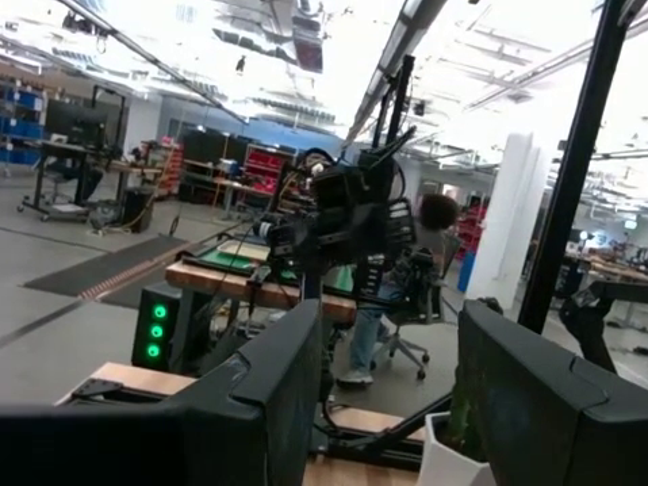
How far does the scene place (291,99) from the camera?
5.90m

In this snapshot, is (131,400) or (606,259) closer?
(131,400)

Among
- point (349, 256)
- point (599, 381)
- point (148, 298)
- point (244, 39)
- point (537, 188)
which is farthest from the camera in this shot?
point (244, 39)

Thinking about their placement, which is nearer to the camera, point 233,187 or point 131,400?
point 131,400

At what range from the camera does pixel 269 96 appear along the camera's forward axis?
5918mm

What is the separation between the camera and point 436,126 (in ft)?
17.84

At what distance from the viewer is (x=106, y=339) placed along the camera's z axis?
10.296 ft

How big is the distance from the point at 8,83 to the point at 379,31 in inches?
194.72

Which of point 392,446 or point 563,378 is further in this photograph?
point 392,446

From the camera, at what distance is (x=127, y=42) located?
5.85 metres

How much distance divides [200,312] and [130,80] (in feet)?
16.15

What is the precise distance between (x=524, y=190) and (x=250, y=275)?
3.66m

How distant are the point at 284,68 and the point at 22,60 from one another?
3.53m

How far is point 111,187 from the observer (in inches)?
256.29

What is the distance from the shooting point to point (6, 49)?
6.09 metres

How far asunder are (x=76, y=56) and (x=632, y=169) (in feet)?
23.48

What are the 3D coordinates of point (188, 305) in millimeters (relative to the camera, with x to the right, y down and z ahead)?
(-688, 320, 2304)

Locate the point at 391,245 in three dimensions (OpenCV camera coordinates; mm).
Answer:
(86, 3, 550)

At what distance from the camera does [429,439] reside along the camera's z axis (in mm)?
632

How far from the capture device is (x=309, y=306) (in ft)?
0.32

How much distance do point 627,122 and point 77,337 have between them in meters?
5.71

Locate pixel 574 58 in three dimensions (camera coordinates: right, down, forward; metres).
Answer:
(2.304, -1.697, 3.835)

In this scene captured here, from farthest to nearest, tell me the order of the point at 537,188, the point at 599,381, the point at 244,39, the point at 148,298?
the point at 244,39
the point at 537,188
the point at 148,298
the point at 599,381
